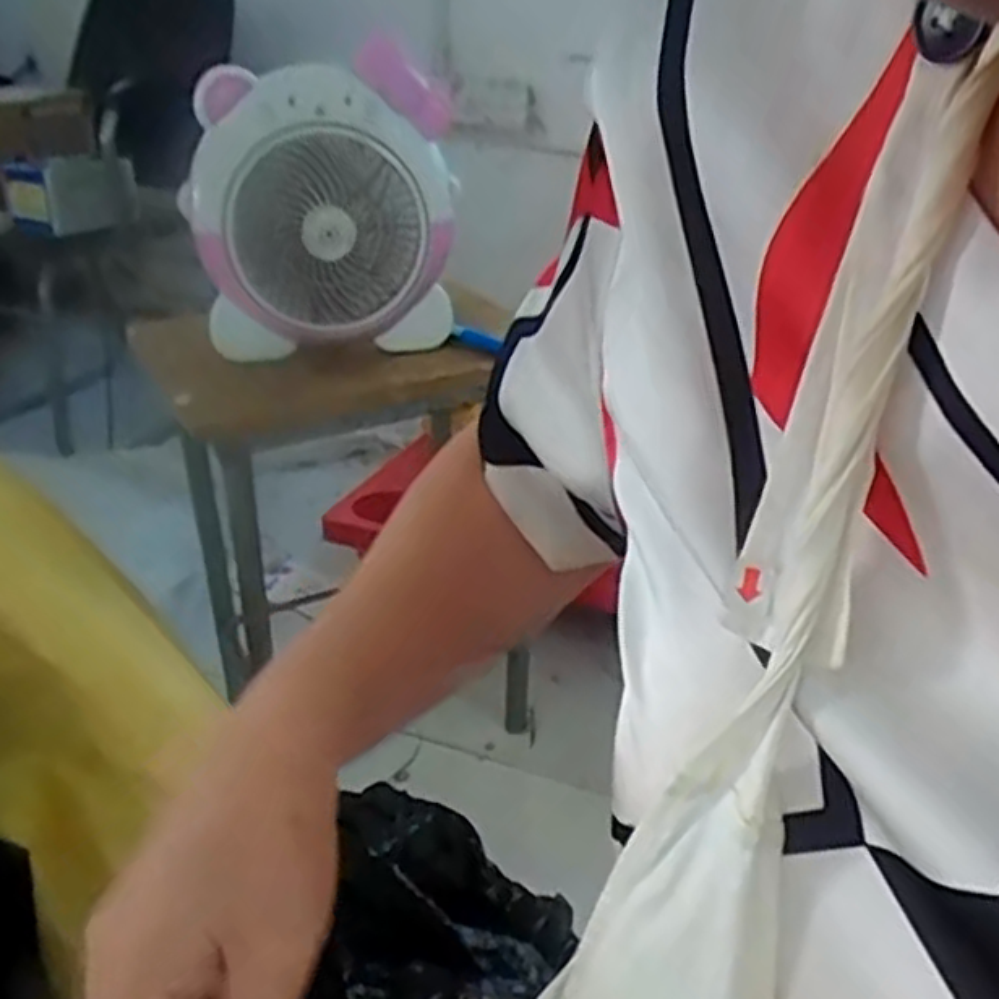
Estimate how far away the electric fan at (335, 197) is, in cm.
95.9
